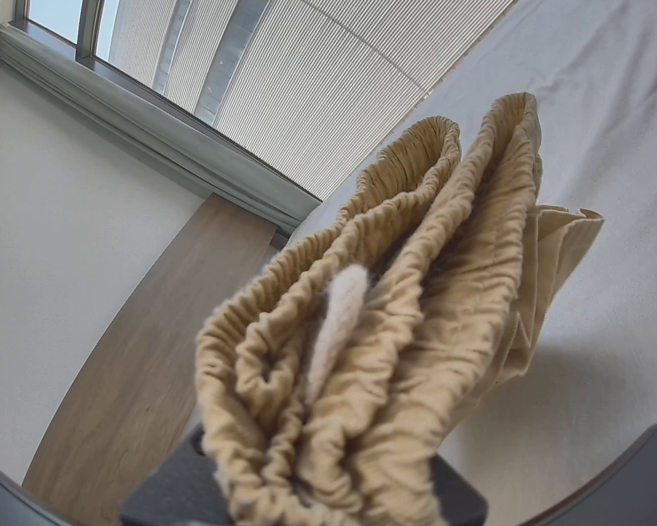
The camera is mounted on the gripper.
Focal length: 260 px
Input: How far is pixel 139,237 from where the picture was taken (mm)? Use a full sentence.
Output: The distance between the lens and pixel 139,237 is 961 millimetres.
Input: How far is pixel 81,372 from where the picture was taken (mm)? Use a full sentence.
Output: The distance between the lens and pixel 81,372 is 593 millimetres.
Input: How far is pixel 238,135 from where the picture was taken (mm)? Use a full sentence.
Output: The distance between the lens and pixel 238,135 is 1090 millimetres.
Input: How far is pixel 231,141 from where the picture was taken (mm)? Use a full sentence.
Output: The distance between the lens and pixel 231,141 is 1106 millimetres.
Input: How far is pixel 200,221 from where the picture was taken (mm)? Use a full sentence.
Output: The distance between the lens and pixel 200,221 is 1112 millimetres.
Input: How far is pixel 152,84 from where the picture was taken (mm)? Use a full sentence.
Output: The distance between the lens and pixel 152,84 is 945 millimetres.
